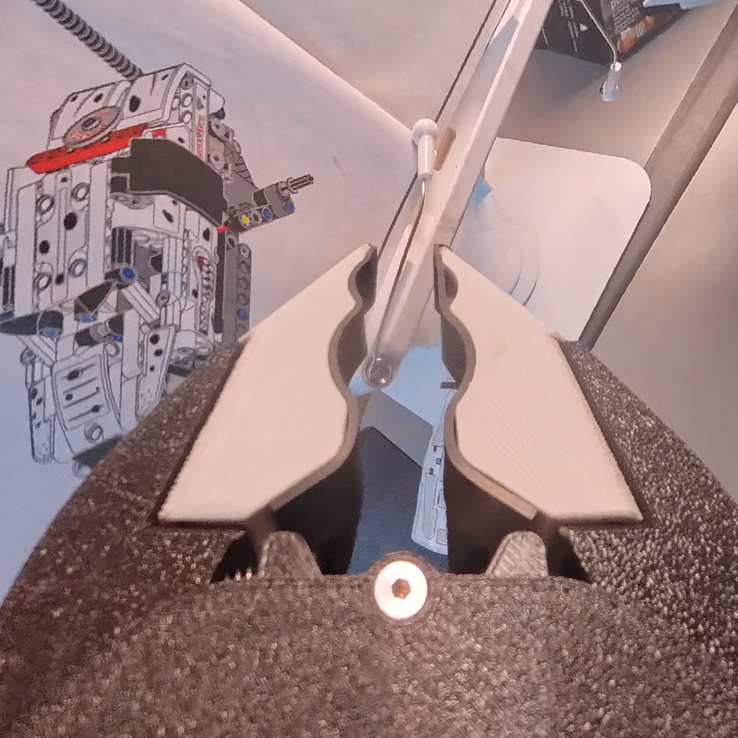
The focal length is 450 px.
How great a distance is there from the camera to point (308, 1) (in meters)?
0.13

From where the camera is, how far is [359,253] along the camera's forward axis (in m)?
0.13

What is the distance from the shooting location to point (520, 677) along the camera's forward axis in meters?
0.05

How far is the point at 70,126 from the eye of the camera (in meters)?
0.12

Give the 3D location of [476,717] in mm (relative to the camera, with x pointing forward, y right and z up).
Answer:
(48, 11, -32)

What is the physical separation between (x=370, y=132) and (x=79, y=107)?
8.6 centimetres

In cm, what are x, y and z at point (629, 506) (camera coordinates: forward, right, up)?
(6.5, 3.8, -1.9)

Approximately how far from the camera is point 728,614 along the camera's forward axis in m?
0.06

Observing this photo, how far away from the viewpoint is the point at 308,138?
146 mm

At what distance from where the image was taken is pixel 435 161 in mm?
165

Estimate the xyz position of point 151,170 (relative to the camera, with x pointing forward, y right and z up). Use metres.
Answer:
(0.133, -0.063, 0.060)

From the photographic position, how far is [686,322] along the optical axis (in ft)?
0.82

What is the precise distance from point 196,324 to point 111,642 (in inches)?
4.25

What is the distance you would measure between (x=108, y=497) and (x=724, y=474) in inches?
10.80

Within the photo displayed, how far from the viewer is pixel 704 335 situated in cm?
24.3
